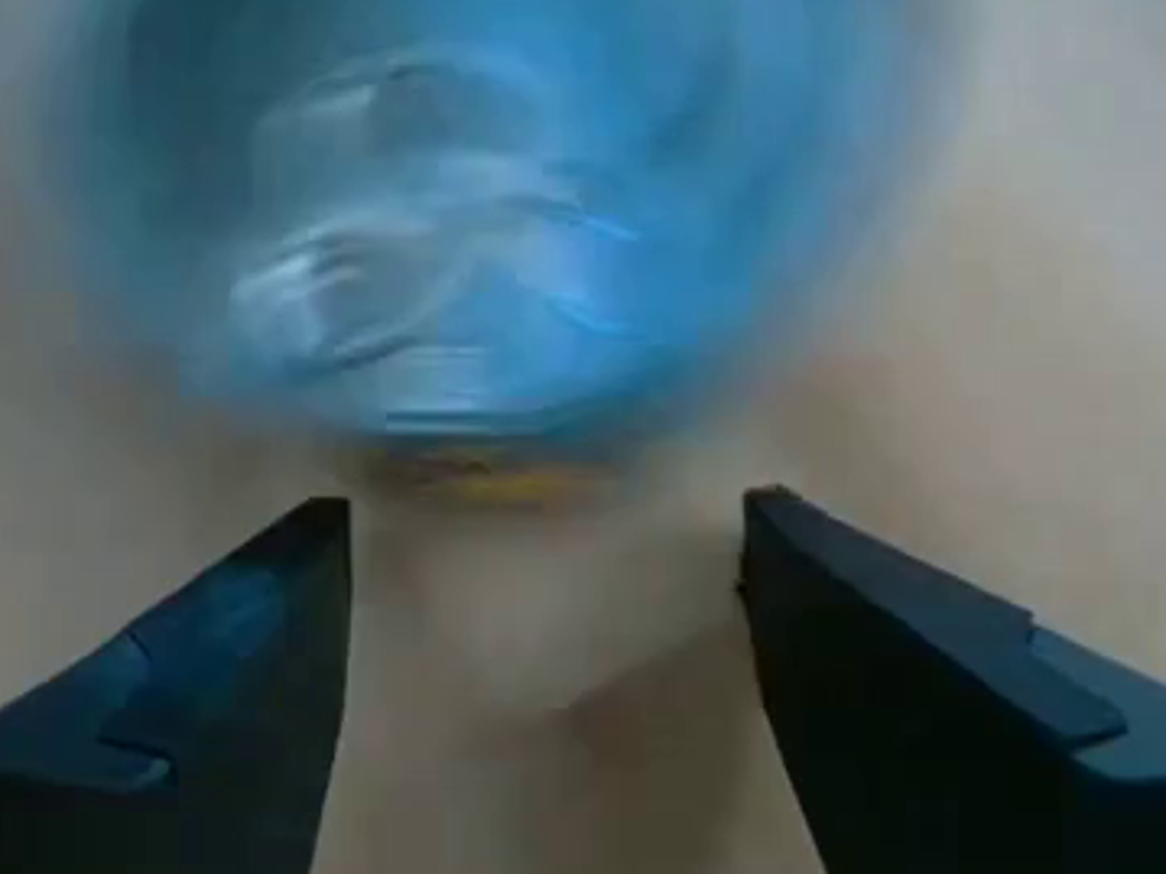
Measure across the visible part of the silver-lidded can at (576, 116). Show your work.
Real span ≈ 10.8 cm
Opposite edges: (69, 116), (901, 116)
Span in pixels = 901 − 69 = 832 px
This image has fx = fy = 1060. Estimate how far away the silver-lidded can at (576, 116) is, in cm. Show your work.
Distance = focal length × real span ÷ span in pixels = 1060 × 10.8 ÷ 832 = 13.8 cm
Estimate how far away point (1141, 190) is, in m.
0.118
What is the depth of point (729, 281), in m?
0.121
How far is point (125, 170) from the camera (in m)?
0.140
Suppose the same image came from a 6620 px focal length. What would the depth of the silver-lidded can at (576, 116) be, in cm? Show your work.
Distance = focal length × real span ÷ span in pixels = 6620 × 10.8 ÷ 832 = 85.9 cm
